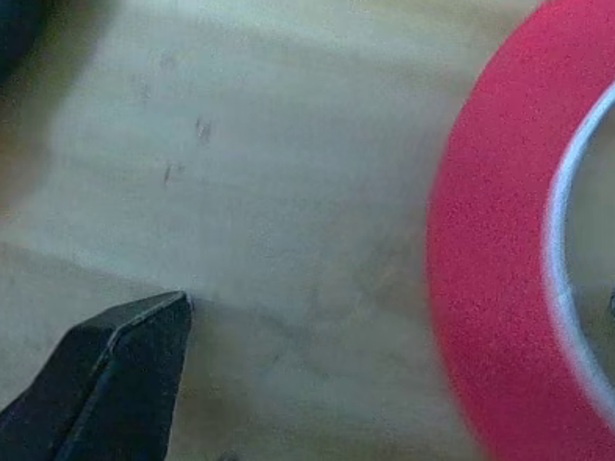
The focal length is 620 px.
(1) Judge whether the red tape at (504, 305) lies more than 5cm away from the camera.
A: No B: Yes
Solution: B: Yes
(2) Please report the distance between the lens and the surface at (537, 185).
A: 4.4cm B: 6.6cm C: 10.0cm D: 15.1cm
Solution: C: 10.0cm
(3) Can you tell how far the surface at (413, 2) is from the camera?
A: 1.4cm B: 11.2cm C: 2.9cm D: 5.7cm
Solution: B: 11.2cm
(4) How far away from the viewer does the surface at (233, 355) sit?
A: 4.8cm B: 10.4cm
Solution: B: 10.4cm
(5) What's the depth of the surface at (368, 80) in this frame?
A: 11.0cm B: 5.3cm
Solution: A: 11.0cm
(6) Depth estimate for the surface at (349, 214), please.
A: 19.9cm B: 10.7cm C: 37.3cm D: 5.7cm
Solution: B: 10.7cm
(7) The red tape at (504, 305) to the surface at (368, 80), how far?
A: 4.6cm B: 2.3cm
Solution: A: 4.6cm
